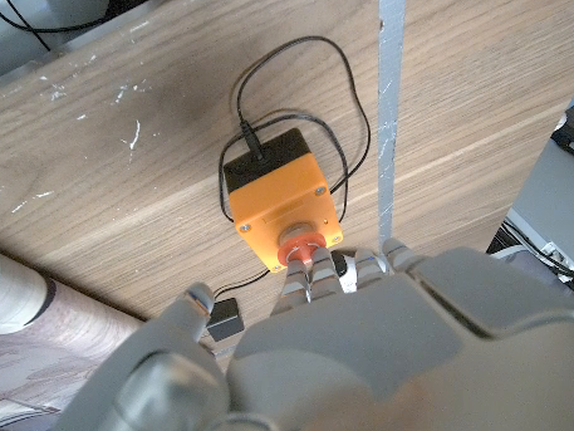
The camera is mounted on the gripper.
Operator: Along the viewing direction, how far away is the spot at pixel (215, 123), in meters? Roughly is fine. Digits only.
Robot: 0.21
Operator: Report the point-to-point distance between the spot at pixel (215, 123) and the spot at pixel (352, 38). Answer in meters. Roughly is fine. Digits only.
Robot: 0.11
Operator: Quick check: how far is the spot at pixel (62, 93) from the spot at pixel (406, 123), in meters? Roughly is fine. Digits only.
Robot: 0.26
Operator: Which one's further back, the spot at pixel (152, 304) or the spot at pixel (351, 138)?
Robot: spot at pixel (152, 304)
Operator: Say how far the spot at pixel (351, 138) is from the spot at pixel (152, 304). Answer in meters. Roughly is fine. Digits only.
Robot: 0.29
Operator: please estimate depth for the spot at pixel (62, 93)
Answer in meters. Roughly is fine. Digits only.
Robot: 0.17
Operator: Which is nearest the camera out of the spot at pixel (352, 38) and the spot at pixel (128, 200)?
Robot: spot at pixel (352, 38)
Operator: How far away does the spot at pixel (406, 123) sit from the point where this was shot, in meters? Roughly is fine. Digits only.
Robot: 0.26
